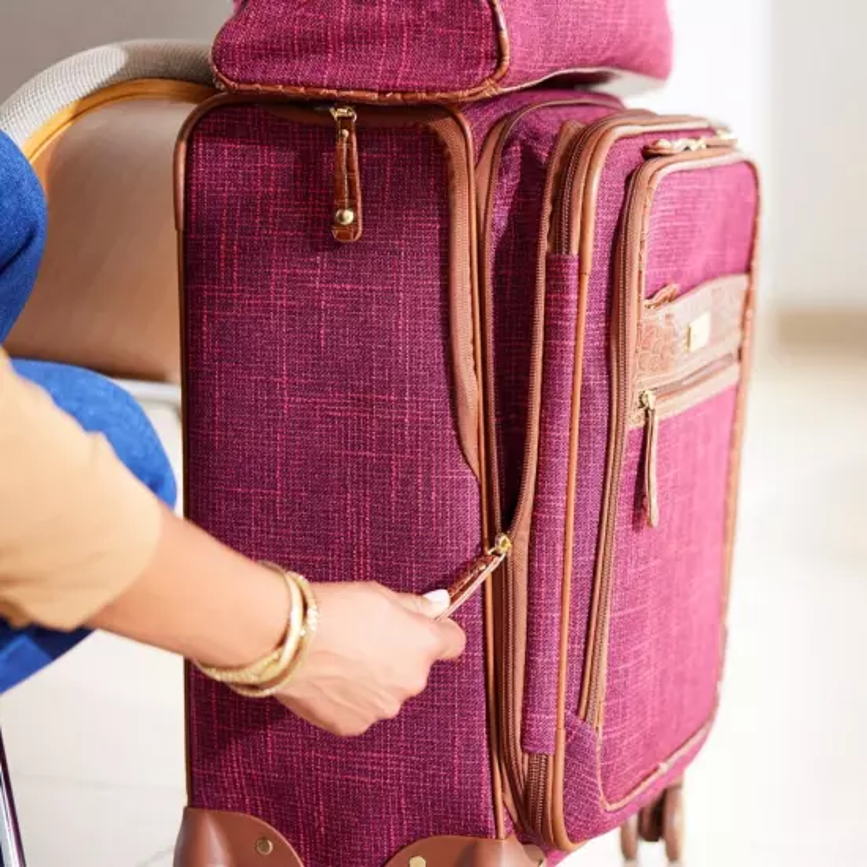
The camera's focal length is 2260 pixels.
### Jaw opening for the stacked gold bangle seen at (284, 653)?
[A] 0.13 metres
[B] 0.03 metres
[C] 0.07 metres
[C] 0.07 metres

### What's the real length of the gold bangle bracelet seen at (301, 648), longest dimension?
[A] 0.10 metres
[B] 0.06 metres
[B] 0.06 metres

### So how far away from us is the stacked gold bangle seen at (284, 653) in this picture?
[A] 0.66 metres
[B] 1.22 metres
[B] 1.22 metres

